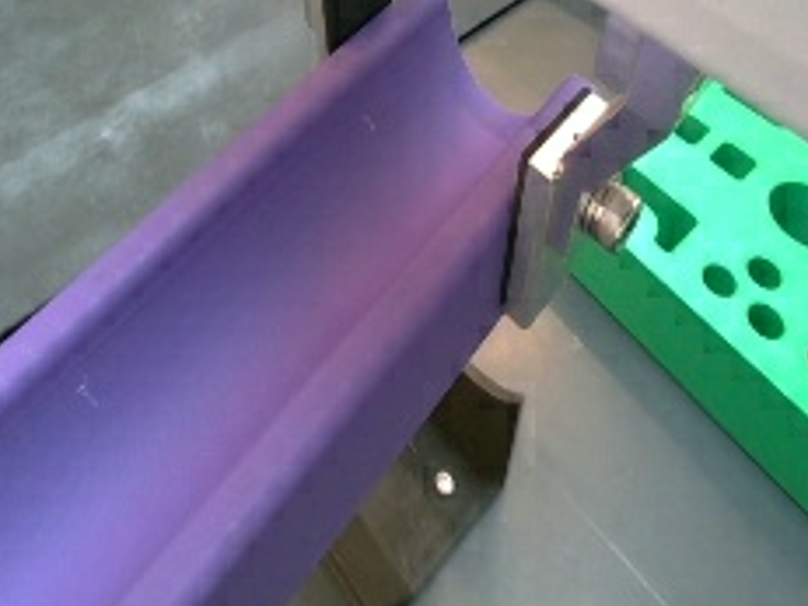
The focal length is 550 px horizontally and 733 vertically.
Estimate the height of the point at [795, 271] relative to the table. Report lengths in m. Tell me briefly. Its height is 0.05 m.
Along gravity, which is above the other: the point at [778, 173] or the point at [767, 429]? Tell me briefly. It's the point at [778, 173].
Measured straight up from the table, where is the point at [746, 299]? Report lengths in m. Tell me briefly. Its height is 0.05 m.
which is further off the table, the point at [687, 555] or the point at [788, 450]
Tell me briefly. The point at [788, 450] is higher.
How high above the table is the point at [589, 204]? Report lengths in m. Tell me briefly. It's 0.22 m up.
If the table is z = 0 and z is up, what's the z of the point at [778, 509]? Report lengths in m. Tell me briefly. Its height is 0.00 m.
